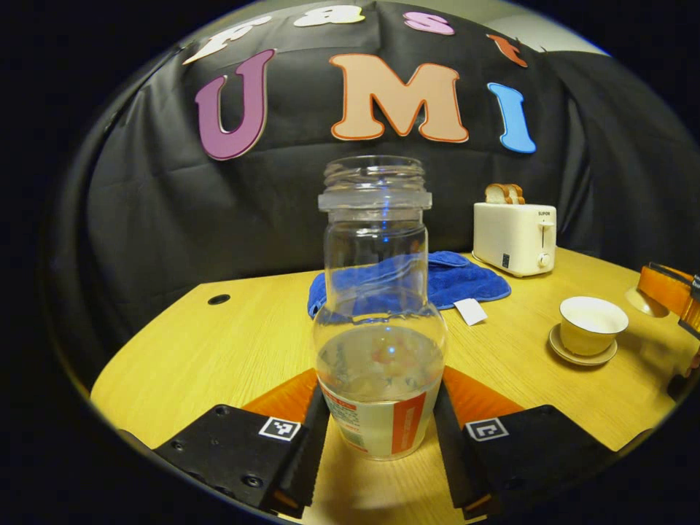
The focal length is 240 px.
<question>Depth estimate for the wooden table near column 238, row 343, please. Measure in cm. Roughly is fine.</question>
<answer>roughly 27 cm</answer>
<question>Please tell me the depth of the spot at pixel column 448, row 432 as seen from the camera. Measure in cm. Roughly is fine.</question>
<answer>roughly 7 cm</answer>
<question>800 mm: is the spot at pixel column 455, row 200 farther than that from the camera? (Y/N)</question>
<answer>N</answer>
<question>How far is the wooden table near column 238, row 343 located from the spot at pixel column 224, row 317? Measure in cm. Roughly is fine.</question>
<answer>roughly 10 cm</answer>
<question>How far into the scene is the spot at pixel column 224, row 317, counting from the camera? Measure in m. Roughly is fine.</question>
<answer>roughly 0.35 m</answer>
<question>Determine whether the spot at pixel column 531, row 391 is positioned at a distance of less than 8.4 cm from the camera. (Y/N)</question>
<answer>N</answer>
